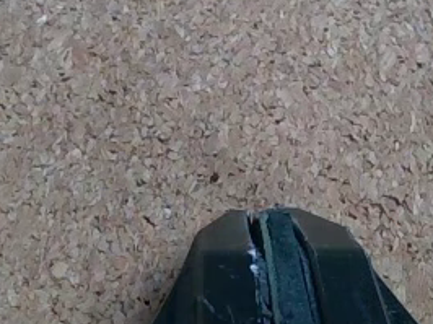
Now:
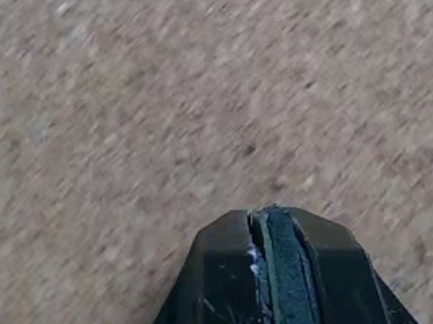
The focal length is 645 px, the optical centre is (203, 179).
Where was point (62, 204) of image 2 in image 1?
[15, 214]
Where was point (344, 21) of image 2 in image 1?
[319, 63]
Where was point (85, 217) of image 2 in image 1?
[37, 229]
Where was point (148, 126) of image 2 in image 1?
[113, 145]
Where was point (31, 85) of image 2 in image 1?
[0, 92]
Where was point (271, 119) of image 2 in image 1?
[237, 151]
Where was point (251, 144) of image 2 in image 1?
[215, 173]
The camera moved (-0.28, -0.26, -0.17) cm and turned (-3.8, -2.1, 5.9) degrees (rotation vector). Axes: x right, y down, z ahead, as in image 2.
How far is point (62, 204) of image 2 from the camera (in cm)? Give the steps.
Same point in image 1: (15, 214)
Lens distortion: small
With the camera's turn undone = (15, 214) rotated by (3.8, 2.1, -5.9) degrees = (43, 189)
Parallax in x = 43 - 62 = -19 px
Pixels from centre = 43 - 203 = -160 px
Depth = (focal length * move right - pixels from centre * move ahead) / parallax = (645 * (-0.28) - (-160) * (-0.17)) / (-19) = (-180.6 - 27.2) / (-19) = -207.8 / (-19) = 10.9 cm
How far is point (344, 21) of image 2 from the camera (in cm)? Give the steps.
Same point in image 1: (319, 63)
Lens distortion: small
With the camera's turn undone = (319, 63) rotated by (3.8, 2.1, -5.9) degrees = (330, 4)
Parallax in y = 4 - 21 = -17 px
Pixels from centre = 4 - 179 = -175 px
Depth = (focal length * move down - pixels from centre * move ahead) / parallax = (645 * (-0.26) - (-175) * (-0.17)) / (-17) = (-167.7 - 29.75) / (-17) = -197.45 / (-17) = 11.6 cm
